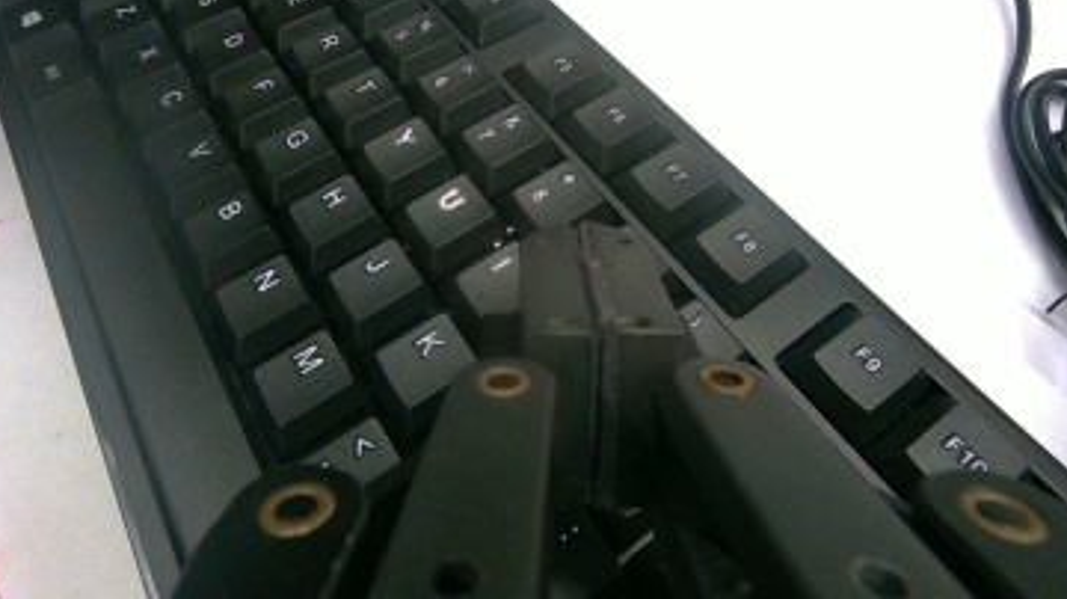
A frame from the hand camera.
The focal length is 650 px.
Swinging the camera left or right would put the keyboard at column 312, row 111 closer to the centre of view. Which is it?
Left
If a hand at the photo's centre retreats from the keyboard at column 312, row 111, does it go left or right?
Right
